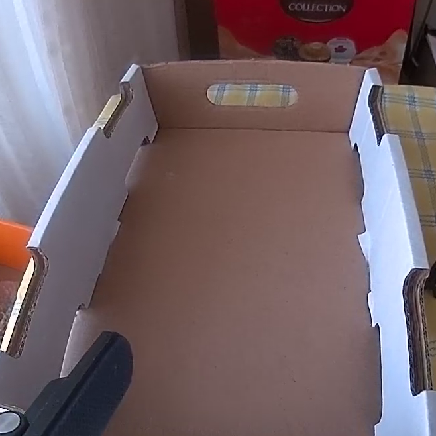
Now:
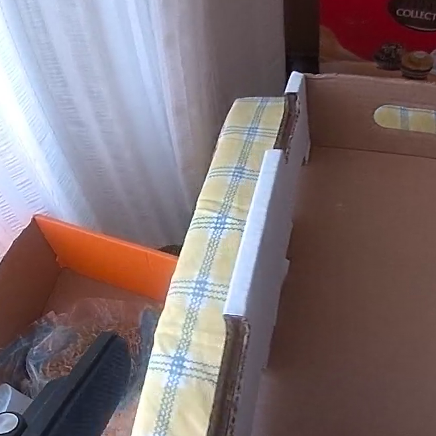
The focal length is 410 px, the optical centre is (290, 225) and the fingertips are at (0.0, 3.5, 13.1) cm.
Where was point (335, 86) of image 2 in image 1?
[167, 72]
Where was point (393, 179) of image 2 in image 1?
[227, 150]
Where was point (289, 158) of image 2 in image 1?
[113, 136]
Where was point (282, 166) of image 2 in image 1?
[100, 141]
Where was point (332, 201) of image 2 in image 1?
[164, 172]
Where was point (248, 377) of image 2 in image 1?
[47, 300]
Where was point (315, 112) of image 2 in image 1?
[155, 98]
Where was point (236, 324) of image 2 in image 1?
[36, 256]
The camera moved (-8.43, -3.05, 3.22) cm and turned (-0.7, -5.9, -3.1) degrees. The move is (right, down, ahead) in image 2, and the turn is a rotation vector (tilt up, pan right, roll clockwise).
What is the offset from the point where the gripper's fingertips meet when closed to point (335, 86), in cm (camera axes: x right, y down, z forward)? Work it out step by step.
Same point in image 1: (167, 72)
Lens distortion: too large to triangulate
Depth ≈ 25.5 cm
Right of the camera ≈ 3.0 cm
Down from the camera ≈ -9.1 cm
Offset = (right, down, depth) − fingertips = (3.0, -9.1, 25.5) − (0.0, 3.5, 13.1) = (3.0, -12.6, 12.4) cm
Between the fingers? no
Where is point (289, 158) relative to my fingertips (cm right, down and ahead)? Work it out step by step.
Same point in image 1: (113, 136)
Lens distortion: too large to triangulate
Depth ≈ 22.2 cm
Right of the camera = (x − centre x) × depth ÷ focal length = (289 − 290) × 22.2 ÷ 410 = -0.1 cm
Down from the camera = (y − centre y) × depth ÷ focal length = (158 − 225) × 22.2 ÷ 410 = -3.6 cm
Offset = (right, down, depth) − fingertips = (-0.1, -3.6, 22.2) − (0.0, 3.5, 13.1) = (-0.1, -7.1, 9.1) cm
Between the fingers? no
